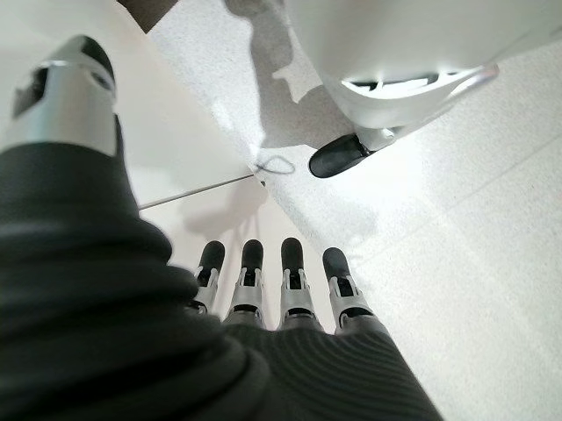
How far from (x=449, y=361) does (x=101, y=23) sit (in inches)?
32.63

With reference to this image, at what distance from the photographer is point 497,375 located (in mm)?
570

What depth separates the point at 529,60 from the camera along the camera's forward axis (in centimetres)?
48.8

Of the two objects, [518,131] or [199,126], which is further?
[518,131]

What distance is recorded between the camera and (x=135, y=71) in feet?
1.07

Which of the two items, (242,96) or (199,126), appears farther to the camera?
(242,96)

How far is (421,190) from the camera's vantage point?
1.771 feet

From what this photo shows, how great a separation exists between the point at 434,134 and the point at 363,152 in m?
0.14

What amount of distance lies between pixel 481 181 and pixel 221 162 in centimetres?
48.4

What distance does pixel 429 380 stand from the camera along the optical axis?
23.13 inches

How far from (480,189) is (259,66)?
47.8cm

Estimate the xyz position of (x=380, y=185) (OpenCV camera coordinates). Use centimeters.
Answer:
(23.4, -1.8, 54.8)

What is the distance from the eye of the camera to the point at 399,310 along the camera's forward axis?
578mm

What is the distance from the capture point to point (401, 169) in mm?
539

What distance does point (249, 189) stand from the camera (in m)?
0.43

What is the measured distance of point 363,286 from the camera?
581 mm

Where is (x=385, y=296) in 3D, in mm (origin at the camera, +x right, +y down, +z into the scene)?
(255, 211, 577)

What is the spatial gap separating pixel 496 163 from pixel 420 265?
0.23 m

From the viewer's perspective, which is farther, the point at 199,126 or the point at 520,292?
the point at 520,292

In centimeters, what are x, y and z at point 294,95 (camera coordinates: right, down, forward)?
(6.3, -19.6, 54.4)

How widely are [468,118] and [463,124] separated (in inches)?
0.47
